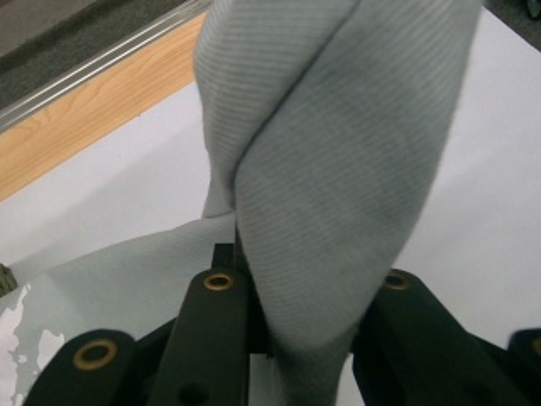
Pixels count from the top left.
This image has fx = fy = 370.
Of the spot at pixel column 161, row 107 and the spot at pixel column 227, row 340, which sits deeper in the scene? Answer in a sentence. -> The spot at pixel column 161, row 107 sits farther back.
What's the as-the-crow-flies distance from the spot at pixel column 161, row 107 to the spot at pixel column 445, row 301 in m? Tell me briefly. -> 0.342 m
Length of the straight line joining the spot at pixel column 269, row 257 and the spot at pixel column 119, row 342 in m? Tell me briefly. -> ~0.030 m
Less than 0.03 m between the lens and the spot at pixel column 338, row 58? (yes/no) -> no
Is the spot at pixel column 445, row 301 nearer the camera than the spot at pixel column 119, row 342 is? (yes/no) -> no
